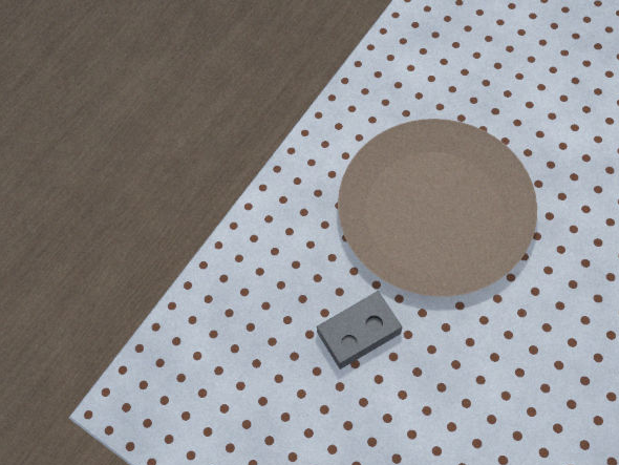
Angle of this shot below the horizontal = 66°
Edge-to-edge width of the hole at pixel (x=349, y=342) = 1.6 cm
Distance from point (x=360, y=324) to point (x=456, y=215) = 16.4 cm
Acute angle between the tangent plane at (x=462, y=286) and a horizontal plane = 38°
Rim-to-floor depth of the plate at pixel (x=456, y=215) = 2.1 cm
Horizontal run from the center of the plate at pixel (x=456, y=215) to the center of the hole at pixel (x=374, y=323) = 14.5 cm
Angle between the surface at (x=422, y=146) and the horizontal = 34°
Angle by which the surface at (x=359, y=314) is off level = 0°
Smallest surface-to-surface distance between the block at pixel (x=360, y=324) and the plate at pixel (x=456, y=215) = 1.2 cm
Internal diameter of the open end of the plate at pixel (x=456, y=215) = 19.9 cm
